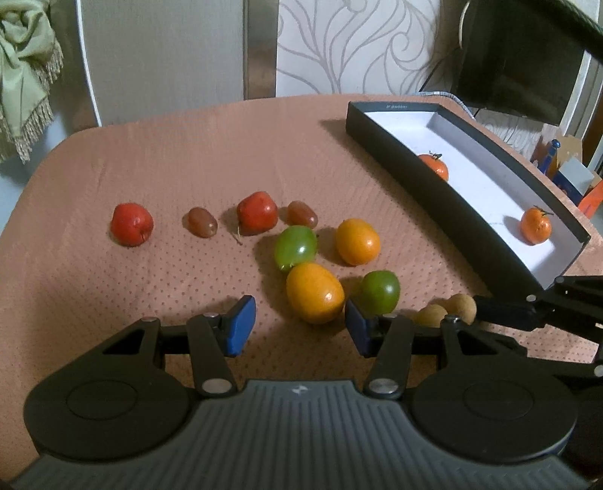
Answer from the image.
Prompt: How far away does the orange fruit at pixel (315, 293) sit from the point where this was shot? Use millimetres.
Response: Roughly 153 millimetres.

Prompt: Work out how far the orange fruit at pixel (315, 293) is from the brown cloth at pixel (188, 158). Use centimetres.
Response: ~21.9 centimetres

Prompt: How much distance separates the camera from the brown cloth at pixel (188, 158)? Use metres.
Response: 0.283 metres from the camera.

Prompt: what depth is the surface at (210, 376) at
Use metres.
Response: About 0.063 metres from the camera.

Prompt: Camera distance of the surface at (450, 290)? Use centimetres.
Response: About 18.7 centimetres from the camera.

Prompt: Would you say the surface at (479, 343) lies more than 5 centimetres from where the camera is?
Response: Yes.

